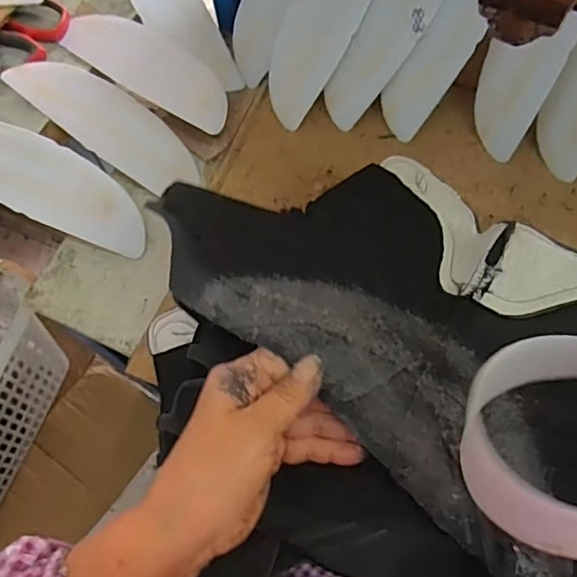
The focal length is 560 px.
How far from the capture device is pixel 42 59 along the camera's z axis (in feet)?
1.844

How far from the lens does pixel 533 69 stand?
0.497 meters

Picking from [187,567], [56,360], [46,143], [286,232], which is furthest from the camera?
[56,360]

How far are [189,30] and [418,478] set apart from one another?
507 mm

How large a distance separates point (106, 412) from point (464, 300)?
645mm

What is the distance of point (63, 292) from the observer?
529mm

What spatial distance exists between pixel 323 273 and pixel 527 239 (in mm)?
133

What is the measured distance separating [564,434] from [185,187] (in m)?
0.309

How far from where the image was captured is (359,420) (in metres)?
0.322

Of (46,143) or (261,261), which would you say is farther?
(46,143)

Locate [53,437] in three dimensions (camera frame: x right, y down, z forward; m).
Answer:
(-0.343, 0.217, 0.838)

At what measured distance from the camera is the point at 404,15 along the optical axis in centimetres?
51.7

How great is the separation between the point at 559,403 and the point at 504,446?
2.29 inches

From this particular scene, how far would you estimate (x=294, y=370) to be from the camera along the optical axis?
315 mm

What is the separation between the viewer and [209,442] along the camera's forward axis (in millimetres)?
281

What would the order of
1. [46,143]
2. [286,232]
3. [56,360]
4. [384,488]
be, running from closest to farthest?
[384,488], [286,232], [46,143], [56,360]

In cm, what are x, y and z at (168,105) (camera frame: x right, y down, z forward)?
(-11.8, -18.0, 55.3)

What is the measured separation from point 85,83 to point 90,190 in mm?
118

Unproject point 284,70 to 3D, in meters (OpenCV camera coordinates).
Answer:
(-0.004, -0.222, 0.570)

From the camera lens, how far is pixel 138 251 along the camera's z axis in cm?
53.1

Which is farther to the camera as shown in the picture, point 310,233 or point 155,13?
point 155,13

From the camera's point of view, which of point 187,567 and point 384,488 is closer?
point 187,567

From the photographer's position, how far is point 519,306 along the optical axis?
1.126 ft
